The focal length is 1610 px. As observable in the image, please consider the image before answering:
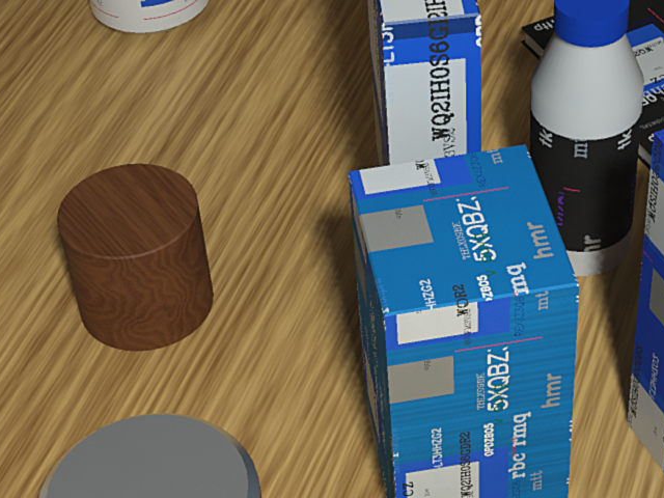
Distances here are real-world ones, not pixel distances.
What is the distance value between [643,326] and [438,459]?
0.098m

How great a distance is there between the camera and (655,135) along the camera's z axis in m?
0.554

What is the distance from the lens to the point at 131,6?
861 millimetres

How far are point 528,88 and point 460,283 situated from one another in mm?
308

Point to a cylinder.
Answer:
(136,256)

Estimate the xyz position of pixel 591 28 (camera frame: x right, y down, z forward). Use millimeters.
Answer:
(103, -88, 641)

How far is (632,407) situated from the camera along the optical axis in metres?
0.650

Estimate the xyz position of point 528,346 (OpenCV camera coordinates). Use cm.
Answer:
(6.7, 3.3, 54.9)

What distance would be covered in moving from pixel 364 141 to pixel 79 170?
14.3 cm

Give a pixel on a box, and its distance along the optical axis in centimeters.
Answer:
(465, 327), 53.8 centimeters

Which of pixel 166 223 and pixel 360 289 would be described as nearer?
pixel 360 289

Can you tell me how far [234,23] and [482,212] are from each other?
35.7 centimetres

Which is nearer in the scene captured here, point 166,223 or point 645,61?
point 166,223

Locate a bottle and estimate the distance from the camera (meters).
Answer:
[588,130], 0.666 meters

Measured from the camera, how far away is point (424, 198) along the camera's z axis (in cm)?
56.8

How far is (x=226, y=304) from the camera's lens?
28.62 inches

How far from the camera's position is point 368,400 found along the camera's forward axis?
65.6 centimetres

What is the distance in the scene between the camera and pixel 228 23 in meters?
0.883

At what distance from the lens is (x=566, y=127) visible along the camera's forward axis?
668mm

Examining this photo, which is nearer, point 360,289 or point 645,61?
point 360,289
